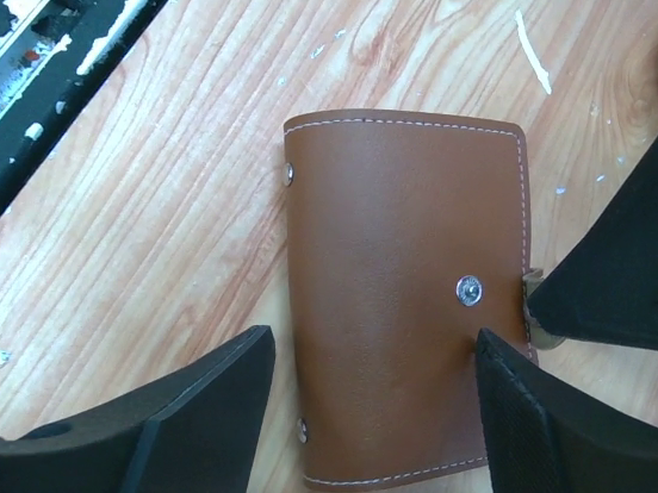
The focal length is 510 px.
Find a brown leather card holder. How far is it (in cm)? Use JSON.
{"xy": [408, 192], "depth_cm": 15.2}
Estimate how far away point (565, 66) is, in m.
0.205
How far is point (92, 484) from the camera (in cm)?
6.3
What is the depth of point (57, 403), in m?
0.134
